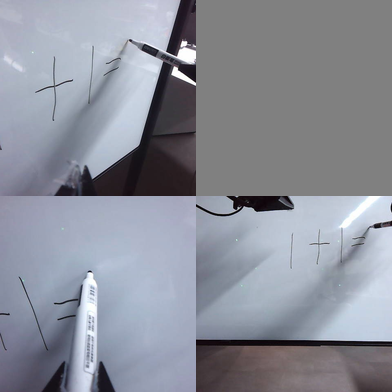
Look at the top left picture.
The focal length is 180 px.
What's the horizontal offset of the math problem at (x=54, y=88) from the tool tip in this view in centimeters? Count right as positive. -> -5.9
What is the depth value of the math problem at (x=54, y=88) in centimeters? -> 27.9
